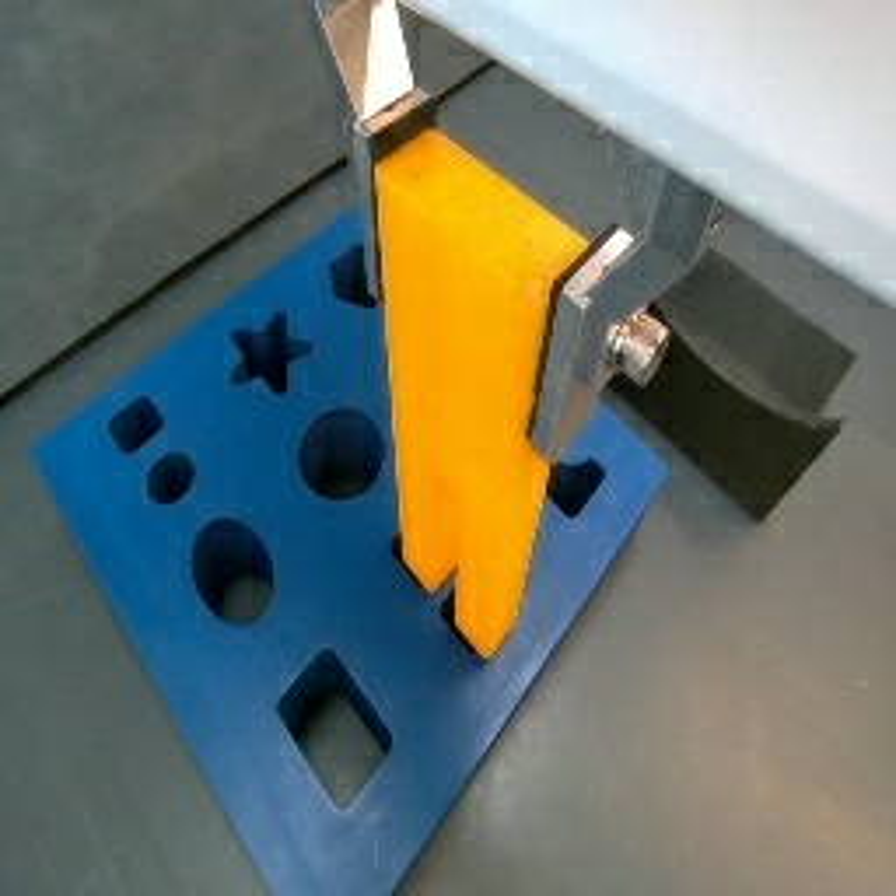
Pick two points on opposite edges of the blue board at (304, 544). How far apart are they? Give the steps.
Actual span ≈ 23.2 cm
Edges: (108, 392), (514, 708)
Span in the image = √((514 − 108)² + (708 − 392)²) = 514 px
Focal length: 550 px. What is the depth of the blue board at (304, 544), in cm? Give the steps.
Distance = focal length × actual span / span in the image = 550 × 23.2 / 514 = 24.8 cm
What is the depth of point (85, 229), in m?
0.35
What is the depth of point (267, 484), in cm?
26.4
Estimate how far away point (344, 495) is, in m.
0.32
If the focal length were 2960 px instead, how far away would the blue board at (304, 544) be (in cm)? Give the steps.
Distance = focal length × actual span / span in the image = 2960 × 23.2 / 514 = 133.6 cm
